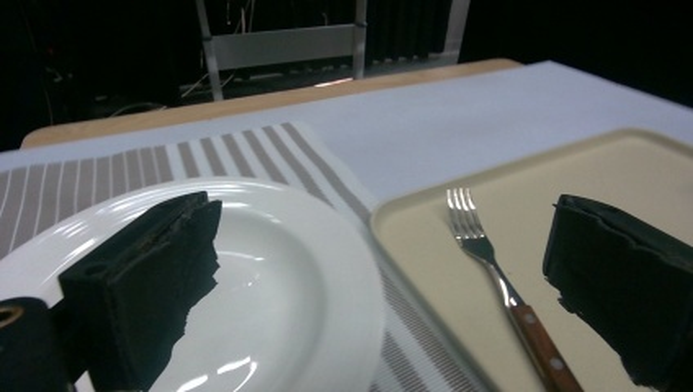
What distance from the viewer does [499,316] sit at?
0.714 feet

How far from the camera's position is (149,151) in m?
0.350

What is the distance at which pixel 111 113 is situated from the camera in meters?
1.654

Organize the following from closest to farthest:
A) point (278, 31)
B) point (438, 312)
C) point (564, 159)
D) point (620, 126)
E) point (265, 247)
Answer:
point (438, 312) < point (265, 247) < point (564, 159) < point (620, 126) < point (278, 31)

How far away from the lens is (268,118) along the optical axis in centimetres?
41.9

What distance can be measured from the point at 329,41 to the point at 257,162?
58.11 inches

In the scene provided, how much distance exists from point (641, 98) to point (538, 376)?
53.0 centimetres

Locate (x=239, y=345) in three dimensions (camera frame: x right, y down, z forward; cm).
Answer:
(-5.7, 8.1, 19.1)

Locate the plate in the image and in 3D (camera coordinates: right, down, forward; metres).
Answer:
(268, 270), at (-0.049, 0.048, 0.228)

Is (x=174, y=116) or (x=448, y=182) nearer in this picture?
(x=448, y=182)

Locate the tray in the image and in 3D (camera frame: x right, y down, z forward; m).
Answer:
(638, 172), at (0.295, -0.024, 0.353)

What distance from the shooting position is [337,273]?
0.203 m

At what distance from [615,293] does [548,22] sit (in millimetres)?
1325

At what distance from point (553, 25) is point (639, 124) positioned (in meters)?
0.833

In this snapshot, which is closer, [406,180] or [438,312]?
[438,312]

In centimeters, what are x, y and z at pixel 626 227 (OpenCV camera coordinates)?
(5.7, 0.6, 7.1)

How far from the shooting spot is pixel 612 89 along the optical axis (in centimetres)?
54.8

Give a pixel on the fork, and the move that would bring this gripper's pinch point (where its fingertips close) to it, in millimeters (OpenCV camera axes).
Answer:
[499,276], offset (93, 48, 123)

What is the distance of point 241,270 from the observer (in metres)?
0.229

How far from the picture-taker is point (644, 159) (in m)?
0.375
